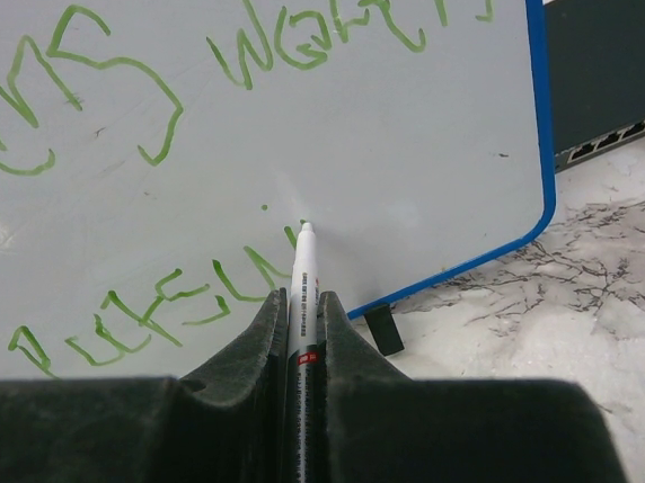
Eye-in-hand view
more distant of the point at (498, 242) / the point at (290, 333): point at (498, 242)
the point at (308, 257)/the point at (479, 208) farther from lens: point at (479, 208)
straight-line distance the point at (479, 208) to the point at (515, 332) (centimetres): 7
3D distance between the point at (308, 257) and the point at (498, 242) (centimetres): 10
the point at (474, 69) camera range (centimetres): 16
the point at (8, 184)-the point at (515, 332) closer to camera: point at (8, 184)
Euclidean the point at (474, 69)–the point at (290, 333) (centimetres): 12
